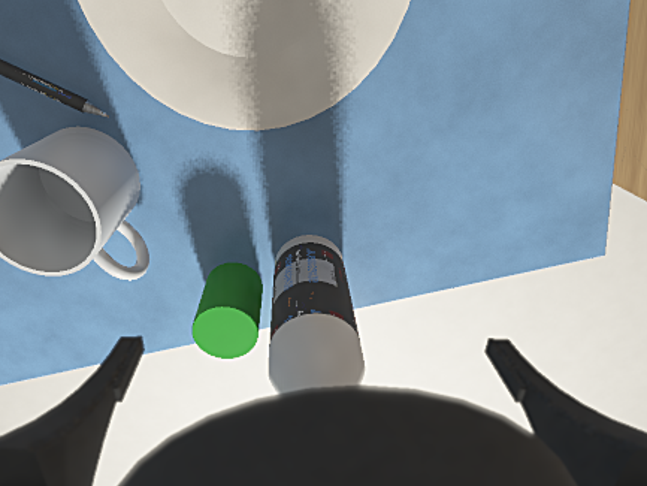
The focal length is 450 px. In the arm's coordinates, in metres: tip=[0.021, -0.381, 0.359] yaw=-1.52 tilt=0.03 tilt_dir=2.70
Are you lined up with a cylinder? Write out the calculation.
Cylinder: at (229, 311)
Going straight down, the gripper lands at: (300, 130)
Error right in the picture ≈ -0.052 m
Error up in the picture ≈ -0.122 m
Picture right, in the arm's axes = (cos(yaw), sin(yaw)) = (cos(-1.52), sin(-1.52)) = (0.051, -0.999)
Picture up, in the arm's axes = (-sin(yaw), cos(yaw)) = (0.999, 0.051)
Move = error right * picture right + error up * picture up = -0.052 * (0.051, -0.999) + (-0.122) * (0.999, 0.051) = (-0.125, 0.046) m
Target = tip + move = (0.021, -0.381) + (-0.125, 0.046) = (-0.104, -0.335) m
Distance to move = sqrt((-0.125)^2 + 0.046^2) = 0.133 m
Lined up (within 0.02 m)? 0.133 >= 0.02, so no
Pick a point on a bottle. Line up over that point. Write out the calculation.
Bottle: at (313, 319)
Going straight down, the gripper lands at: (300, 130)
Error right in the picture ≈ 0.008 m
Error up in the picture ≈ -0.088 m
Picture right, in the arm's axes = (cos(yaw), sin(yaw)) = (cos(-1.52), sin(-1.52)) = (0.051, -0.999)
Picture up, in the arm's axes = (-sin(yaw), cos(yaw)) = (0.999, 0.051)
Move = error right * picture right + error up * picture up = 0.008 * (0.051, -0.999) + (-0.088) * (0.999, 0.051) = (-0.088, -0.012) m
Target = tip + move = (0.021, -0.381) + (-0.088, -0.012) = (-0.067, -0.393) m
Distance to move = sqrt((-0.088)^2 + (-0.012)^2) = 0.089 m
Already lined up (within 0.02 m)? 0.089 >= 0.02, so no
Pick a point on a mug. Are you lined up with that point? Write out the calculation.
Mug: at (54, 211)
Going straight down, the gripper lands at: (300, 130)
Error right in the picture ≈ -0.198 m
Error up in the picture ≈ -0.065 m
Picture right, in the arm's axes = (cos(yaw), sin(yaw)) = (cos(-1.52), sin(-1.52)) = (0.051, -0.999)
Picture up, in the arm's axes = (-sin(yaw), cos(yaw)) = (0.999, 0.051)
Move = error right * picture right + error up * picture up = -0.198 * (0.051, -0.999) + (-0.065) * (0.999, 0.051) = (-0.075, 0.194) m
Target = tip + move = (0.021, -0.381) + (-0.075, 0.194) = (-0.054, -0.187) m
Distance to move = sqrt((-0.075)^2 + 0.194^2) = 0.208 m
Lined up (within 0.02 m)? 0.208 >= 0.02, so no
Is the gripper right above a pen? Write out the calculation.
Pen: at (36, 82)
Going straight down, the gripper lands at: (300, 130)
Error right in the picture ≈ -0.189 m
Error up in the picture ≈ 0.031 m
Picture right, in the arm's axes = (cos(yaw), sin(yaw)) = (cos(-1.52), sin(-1.52)) = (0.051, -0.999)
Picture up, in the arm's axes = (-sin(yaw), cos(yaw)) = (0.999, 0.051)
Move = error right * picture right + error up * picture up = -0.189 * (0.051, -0.999) + 0.031 * (0.999, 0.051) = (0.021, 0.190) m
Target = tip + move = (0.021, -0.381) + (0.021, 0.190) = (0.042, -0.191) m
Distance to move = sqrt(0.021^2 + 0.190^2) = 0.191 m
Lined up (within 0.02 m)? 0.191 >= 0.02, so no
